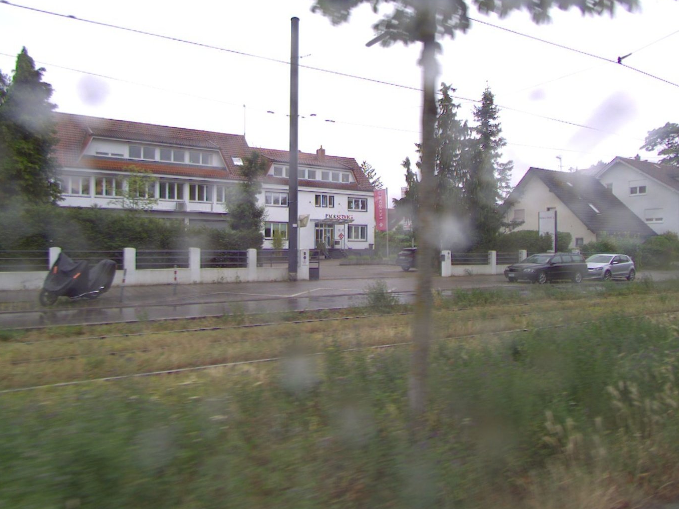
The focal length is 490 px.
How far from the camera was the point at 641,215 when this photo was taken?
179 feet

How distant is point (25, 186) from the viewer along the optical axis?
978 inches

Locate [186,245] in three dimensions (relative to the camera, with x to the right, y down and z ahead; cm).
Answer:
(-634, -36, 2004)

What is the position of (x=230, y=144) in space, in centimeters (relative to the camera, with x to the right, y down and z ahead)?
(-1116, -1077, 4953)

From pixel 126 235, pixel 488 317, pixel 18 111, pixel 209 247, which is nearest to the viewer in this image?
pixel 488 317

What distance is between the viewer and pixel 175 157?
51.5 meters

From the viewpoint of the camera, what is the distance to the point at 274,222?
163 ft

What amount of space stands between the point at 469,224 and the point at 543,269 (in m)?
5.87

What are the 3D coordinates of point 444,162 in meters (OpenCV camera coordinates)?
(6.03, -5.11, 28.79)

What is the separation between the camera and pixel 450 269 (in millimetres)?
27639

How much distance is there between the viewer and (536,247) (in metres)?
33.3

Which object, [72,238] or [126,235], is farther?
[126,235]

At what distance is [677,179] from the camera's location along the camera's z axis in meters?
53.6

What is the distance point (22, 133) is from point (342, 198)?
3380 cm

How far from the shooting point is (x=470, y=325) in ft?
32.6

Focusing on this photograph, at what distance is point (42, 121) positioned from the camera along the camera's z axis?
25.1 metres

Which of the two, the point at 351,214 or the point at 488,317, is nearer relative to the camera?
the point at 488,317

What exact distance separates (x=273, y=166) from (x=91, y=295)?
42470 mm

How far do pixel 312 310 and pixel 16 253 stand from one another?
11.6m

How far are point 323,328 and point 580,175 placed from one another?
5021cm

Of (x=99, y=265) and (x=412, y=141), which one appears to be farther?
(x=412, y=141)

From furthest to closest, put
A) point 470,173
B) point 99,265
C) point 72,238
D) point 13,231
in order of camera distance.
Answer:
point 470,173 → point 72,238 → point 13,231 → point 99,265

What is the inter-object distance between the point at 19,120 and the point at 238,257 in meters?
13.9
